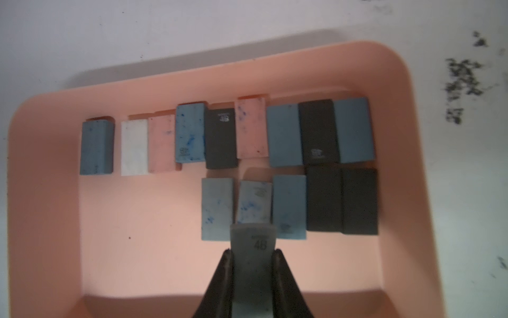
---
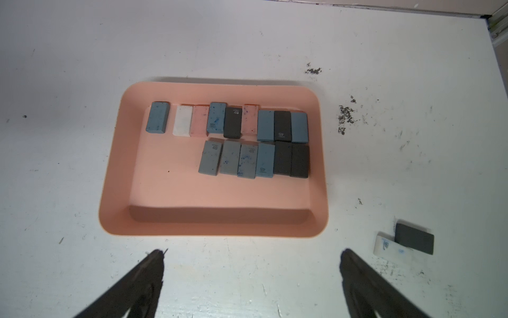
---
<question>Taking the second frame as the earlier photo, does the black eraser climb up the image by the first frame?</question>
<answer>yes</answer>
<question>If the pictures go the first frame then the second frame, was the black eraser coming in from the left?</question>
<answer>yes</answer>
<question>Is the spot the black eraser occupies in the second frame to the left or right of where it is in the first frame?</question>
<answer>right</answer>
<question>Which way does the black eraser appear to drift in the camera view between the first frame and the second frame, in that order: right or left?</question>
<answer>right</answer>
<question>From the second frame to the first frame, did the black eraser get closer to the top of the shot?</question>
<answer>yes</answer>
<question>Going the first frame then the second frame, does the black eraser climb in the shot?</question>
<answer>no</answer>
